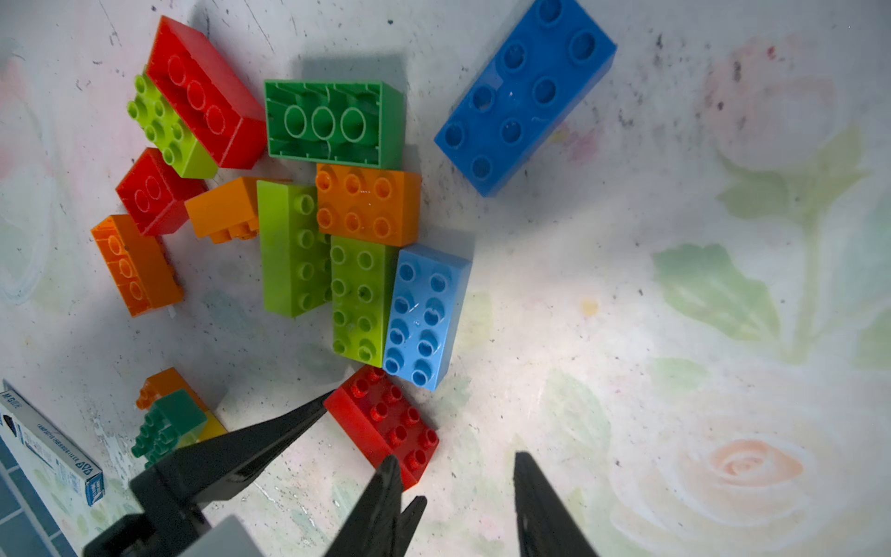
the orange brick at pixel [369, 202] horizontal side vs hand: left
the blue brick at pixel [552, 61] horizontal side vs hand: right
the green brick at pixel [329, 122] horizontal side vs hand: left
the orange brick at pixel [369, 202] distance along gripper axis: 8.6cm
the green brick at pixel [329, 122] ahead of fingertips along the gripper's axis: 10.0cm
forward gripper travel left to the blue brick at pixel [552, 61]: 7.3cm
